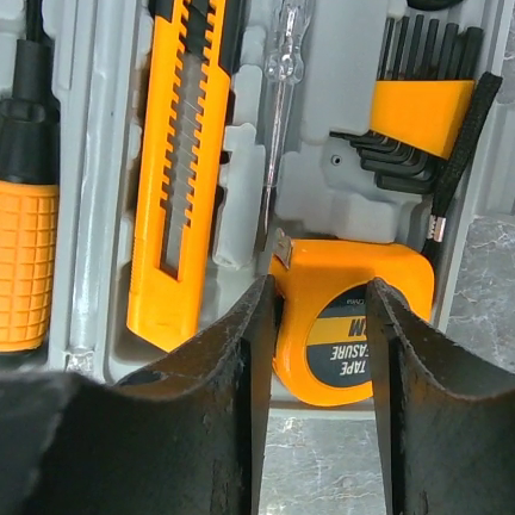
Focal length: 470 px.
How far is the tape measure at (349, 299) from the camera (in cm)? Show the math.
Real size ≈ 5.4 cm
Endpoints: (337, 405), (356, 242)
Size in pixels = sqrt((356 - 337)^2 + (405 - 242)^2) = 164 px
Depth = focal length * real size / size in pixels = 470 * 5.4 / 164 = 15.5 cm
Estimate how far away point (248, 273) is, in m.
0.162
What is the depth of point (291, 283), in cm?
14.0
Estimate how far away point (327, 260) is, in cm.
14.3
